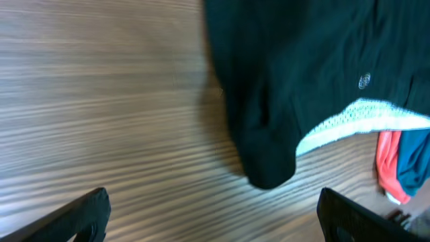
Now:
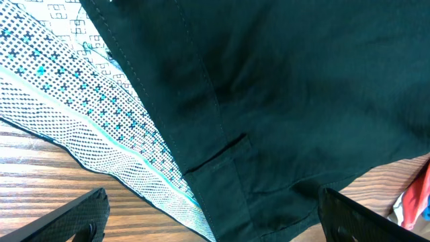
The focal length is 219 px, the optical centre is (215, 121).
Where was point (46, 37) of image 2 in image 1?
out of view
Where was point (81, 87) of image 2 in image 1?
out of view
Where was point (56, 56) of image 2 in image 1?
out of view
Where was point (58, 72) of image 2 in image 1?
out of view
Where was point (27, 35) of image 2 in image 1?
out of view
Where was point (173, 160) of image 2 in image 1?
hidden
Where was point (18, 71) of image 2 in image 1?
out of view
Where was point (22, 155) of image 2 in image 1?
out of view
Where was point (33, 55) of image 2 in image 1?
out of view
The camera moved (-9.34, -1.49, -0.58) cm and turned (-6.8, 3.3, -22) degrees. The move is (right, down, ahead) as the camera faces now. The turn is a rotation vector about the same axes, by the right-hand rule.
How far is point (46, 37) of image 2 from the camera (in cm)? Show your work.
Match in image 1: out of view, so can't triangulate
Depth by eye ≈ 8.8 cm
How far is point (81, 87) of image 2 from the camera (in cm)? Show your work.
Match in image 1: out of view, so can't triangulate
Depth by eye ≈ 10.2 cm
